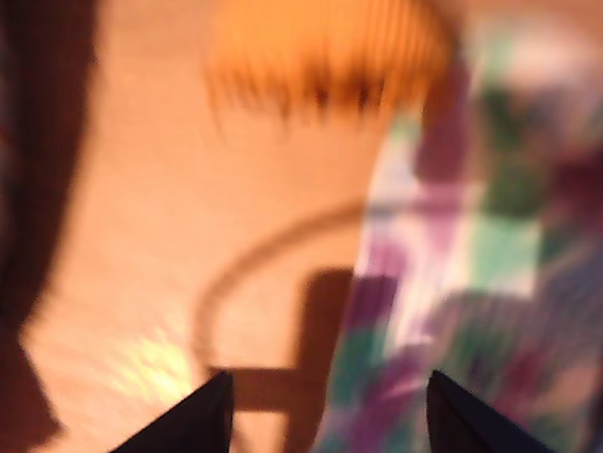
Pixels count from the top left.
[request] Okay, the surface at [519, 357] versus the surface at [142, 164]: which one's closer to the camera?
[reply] the surface at [519, 357]
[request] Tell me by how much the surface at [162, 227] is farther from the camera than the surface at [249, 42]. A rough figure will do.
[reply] around 43 millimetres
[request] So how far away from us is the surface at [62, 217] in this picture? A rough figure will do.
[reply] around 194 millimetres
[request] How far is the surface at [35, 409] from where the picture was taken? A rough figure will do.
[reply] around 187 millimetres
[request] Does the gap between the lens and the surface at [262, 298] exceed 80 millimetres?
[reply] yes
